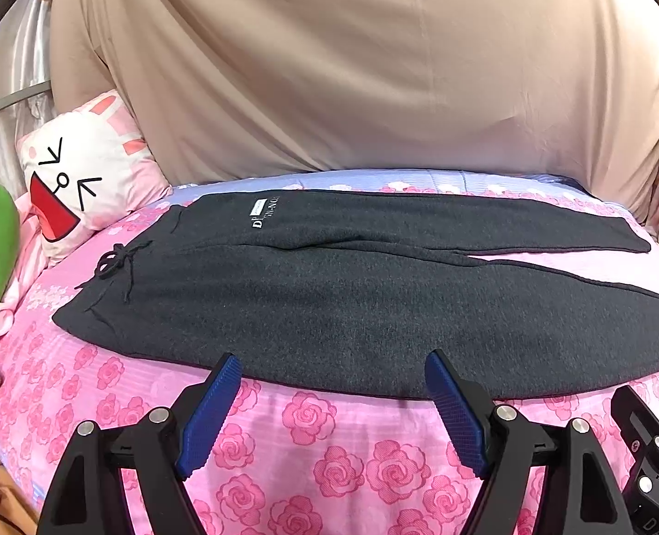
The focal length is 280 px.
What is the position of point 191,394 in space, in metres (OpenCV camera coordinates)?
(-0.047, 0.042, 0.080)

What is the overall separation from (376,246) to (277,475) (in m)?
0.233

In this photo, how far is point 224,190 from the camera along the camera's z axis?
542 mm

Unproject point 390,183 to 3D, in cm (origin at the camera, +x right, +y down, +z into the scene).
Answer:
(10.7, -15.1, 48.4)

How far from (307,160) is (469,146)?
1.037 ft

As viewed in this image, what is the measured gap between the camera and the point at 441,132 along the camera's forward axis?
43.1 centimetres

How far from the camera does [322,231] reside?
32.1cm

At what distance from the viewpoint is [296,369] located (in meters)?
0.189

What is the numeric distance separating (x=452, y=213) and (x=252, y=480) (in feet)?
1.228

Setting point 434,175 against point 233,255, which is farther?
point 434,175

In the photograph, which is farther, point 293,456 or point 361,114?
point 361,114

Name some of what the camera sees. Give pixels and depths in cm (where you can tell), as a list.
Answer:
- beige sheet [356,75]: 37.7 cm
- white cartoon-face pillow [84,176]
- pink rose bedsheet [310,457]: 14.1 cm

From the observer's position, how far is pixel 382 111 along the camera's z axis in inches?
16.52

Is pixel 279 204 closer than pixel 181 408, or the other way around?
pixel 181 408

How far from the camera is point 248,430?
156 millimetres

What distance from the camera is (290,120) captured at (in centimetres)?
47.1

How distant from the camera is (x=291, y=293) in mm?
253

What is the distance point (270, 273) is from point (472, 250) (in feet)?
0.726
